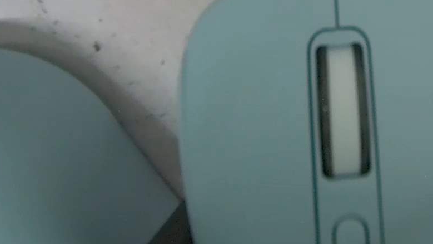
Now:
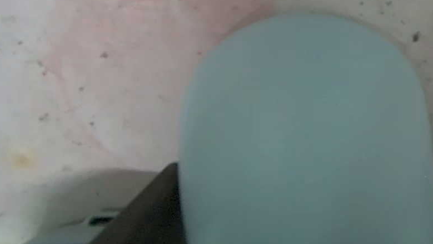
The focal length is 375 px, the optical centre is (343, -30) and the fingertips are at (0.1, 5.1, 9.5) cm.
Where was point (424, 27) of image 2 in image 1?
[99, 35]
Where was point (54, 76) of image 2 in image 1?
out of view
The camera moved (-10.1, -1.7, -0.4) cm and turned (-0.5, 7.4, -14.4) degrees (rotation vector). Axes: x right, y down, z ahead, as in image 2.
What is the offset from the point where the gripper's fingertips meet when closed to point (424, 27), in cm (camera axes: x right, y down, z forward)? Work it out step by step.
Match in image 1: (99, 35)
Lens distortion: small
With the camera's turn undone = (99, 35) rotated by (0.5, -7.4, 14.4) degrees = (15, -37)
Shift in x = 15 − 424 = -409 px
Pixels from centre = 15 − 343 = -328 px
Depth = (focal length × move right − pixels from centre × move ahead) ÷ shift = (375 × (-10.1) − (-328) × (-0.4)) ÷ (-409) = (-3787.5 − 131.2) ÷ (-409) = -3918.7 ÷ (-409) = 9.6 cm
Right of the camera ≈ 2.1 cm
Down from the camera ≈ 1.3 cm
Offset = (right, down, depth) − fingertips = (2.1, 1.3, 9.6) − (0.1, 5.1, 9.5) = (2.0, -3.8, 0.1) cm
Between the fingers? no
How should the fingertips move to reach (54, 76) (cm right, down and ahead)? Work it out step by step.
Match in image 1: out of view, so can't triangulate
Estimated depth ≈ 9.3 cm
Right of the camera ≈ -7.2 cm
Down from the camera ≈ 2.4 cm
Offset = (right, down, depth) − fingertips = (-7.2, 2.4, 9.3) − (0.1, 5.1, 9.5) = (-7.3, -2.7, -0.2) cm
Between the fingers? no
